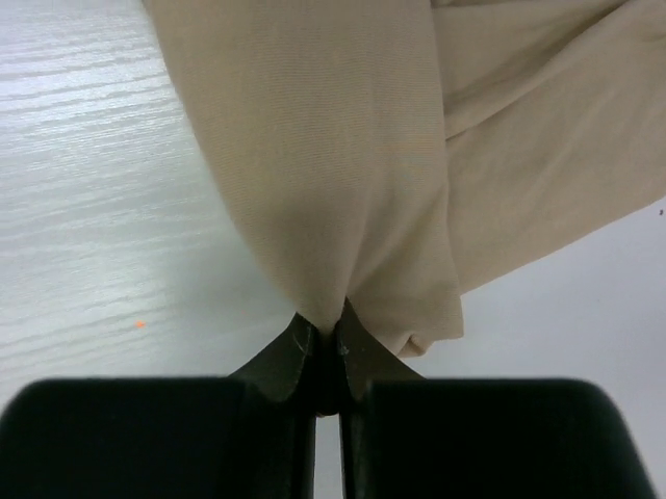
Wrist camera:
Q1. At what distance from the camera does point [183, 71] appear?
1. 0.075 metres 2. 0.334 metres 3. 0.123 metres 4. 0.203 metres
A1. 3.

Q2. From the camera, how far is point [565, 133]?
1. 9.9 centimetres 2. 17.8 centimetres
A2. 2.

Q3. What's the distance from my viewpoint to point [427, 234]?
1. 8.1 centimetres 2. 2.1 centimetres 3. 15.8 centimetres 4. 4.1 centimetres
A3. 3.

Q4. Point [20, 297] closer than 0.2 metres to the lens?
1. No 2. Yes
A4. 2.

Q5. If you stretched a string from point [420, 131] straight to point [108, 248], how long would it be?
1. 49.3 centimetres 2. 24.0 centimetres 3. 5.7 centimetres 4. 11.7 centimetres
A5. 4.

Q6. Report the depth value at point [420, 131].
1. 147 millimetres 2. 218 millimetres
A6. 1.

